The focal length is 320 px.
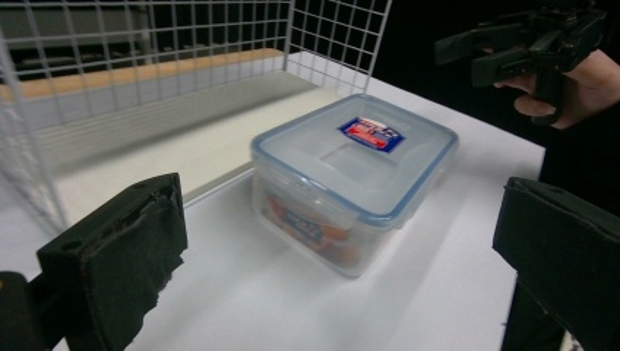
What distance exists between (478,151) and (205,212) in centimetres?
39.1

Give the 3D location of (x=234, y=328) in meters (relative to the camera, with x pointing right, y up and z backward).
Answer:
(-0.046, -0.093, -0.192)

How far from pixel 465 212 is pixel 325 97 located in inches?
10.19

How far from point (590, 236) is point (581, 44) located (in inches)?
11.67

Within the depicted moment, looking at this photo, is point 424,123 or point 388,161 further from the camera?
point 424,123

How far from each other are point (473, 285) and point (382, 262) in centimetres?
7.4

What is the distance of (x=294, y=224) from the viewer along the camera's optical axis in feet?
0.807

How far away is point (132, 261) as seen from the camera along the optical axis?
0.212ft

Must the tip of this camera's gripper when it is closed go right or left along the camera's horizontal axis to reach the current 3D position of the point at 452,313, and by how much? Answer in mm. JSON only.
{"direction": "right", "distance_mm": 94}

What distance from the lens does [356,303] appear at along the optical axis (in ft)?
0.727

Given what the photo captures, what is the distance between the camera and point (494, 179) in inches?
15.82

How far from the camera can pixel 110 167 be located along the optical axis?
0.875ft

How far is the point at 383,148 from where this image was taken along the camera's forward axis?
0.265 meters

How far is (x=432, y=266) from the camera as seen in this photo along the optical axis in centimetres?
26.1

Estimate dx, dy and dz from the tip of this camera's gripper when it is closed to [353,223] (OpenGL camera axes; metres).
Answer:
(0.018, -0.023, -0.092)

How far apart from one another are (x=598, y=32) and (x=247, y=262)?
0.350 metres

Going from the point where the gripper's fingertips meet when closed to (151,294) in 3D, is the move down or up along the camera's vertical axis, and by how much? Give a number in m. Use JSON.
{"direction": "down", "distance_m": 0.019}

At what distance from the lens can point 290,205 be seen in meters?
0.239

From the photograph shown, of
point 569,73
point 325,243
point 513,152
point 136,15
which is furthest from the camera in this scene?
point 513,152

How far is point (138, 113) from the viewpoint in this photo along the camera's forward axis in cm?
34.5

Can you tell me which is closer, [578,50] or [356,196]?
[356,196]

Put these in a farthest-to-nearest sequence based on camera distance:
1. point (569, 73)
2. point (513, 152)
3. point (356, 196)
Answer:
point (513, 152), point (569, 73), point (356, 196)

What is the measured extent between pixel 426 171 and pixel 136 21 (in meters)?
0.401

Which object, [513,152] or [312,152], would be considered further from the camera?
[513,152]

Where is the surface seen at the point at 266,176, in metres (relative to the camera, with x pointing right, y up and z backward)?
(-0.033, 0.000, -0.239)

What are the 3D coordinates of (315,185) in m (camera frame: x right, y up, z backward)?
(0.003, -0.006, -0.214)

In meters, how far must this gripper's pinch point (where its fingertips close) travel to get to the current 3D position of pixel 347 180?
0.109
